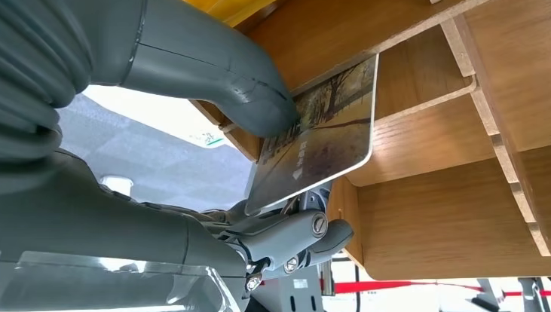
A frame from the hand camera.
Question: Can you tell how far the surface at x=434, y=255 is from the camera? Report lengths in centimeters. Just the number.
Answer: 19.4

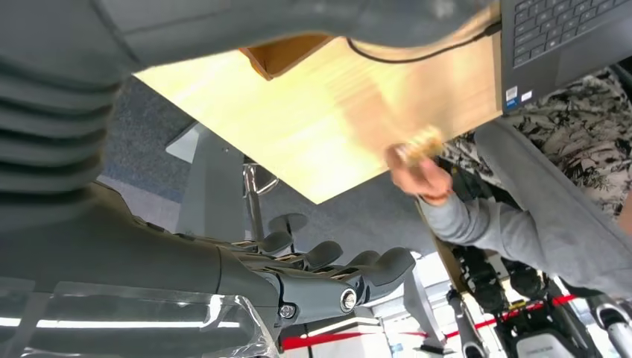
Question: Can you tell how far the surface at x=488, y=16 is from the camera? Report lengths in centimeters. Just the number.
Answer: 36.3

